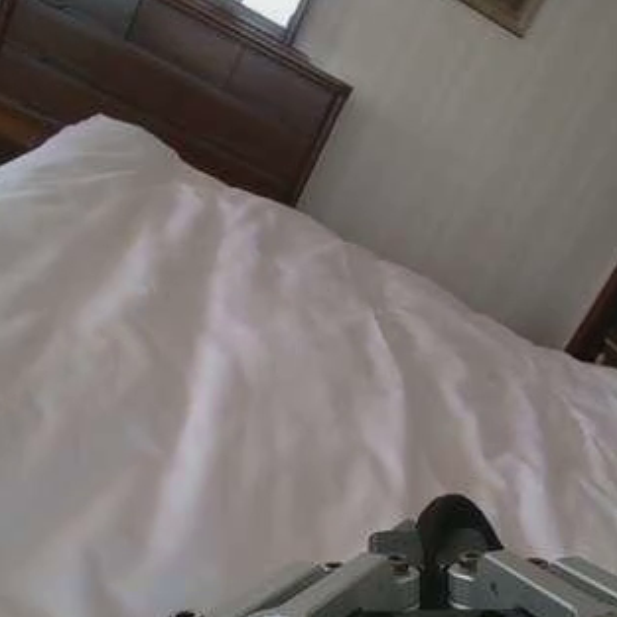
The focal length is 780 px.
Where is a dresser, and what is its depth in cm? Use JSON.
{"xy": [91, 38], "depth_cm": 253.7}
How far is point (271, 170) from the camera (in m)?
2.796
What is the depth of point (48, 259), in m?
0.653
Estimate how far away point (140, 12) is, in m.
2.535
